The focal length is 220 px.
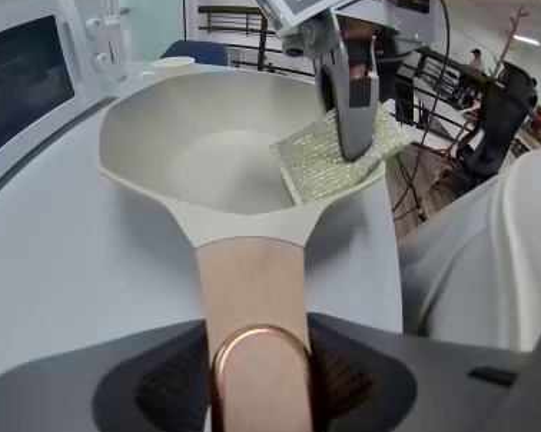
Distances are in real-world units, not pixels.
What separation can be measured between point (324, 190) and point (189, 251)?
142 millimetres

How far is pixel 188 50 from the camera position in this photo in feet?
2.199

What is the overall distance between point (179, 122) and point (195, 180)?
0.339 feet

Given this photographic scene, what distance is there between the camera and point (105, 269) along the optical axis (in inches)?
6.64

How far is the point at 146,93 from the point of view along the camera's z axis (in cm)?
22.7

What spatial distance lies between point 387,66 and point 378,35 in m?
0.047

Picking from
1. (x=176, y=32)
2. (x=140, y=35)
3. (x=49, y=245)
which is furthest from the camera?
(x=176, y=32)

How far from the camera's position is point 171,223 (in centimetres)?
21.2

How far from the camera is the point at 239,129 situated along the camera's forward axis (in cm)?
33.0

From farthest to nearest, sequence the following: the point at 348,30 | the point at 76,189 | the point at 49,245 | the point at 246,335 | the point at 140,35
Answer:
the point at 140,35 > the point at 76,189 > the point at 49,245 > the point at 348,30 > the point at 246,335

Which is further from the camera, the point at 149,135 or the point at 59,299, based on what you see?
the point at 149,135

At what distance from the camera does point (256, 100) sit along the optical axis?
0.313 metres

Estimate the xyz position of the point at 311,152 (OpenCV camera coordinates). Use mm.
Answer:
(40, -62, 204)

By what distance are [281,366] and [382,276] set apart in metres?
0.160

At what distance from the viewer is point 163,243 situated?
0.197 meters

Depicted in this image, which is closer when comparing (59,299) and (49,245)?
(59,299)

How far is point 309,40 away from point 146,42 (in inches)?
81.24

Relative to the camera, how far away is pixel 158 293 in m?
0.167

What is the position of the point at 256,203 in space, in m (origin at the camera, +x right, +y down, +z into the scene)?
(-0.016, -0.014, 0.249)

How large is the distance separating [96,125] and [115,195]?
0.755ft

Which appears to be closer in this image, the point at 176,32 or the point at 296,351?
the point at 296,351

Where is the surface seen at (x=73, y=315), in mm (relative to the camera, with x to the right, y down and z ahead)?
(-171, 92, 136)

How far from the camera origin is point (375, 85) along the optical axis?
0.486 ft
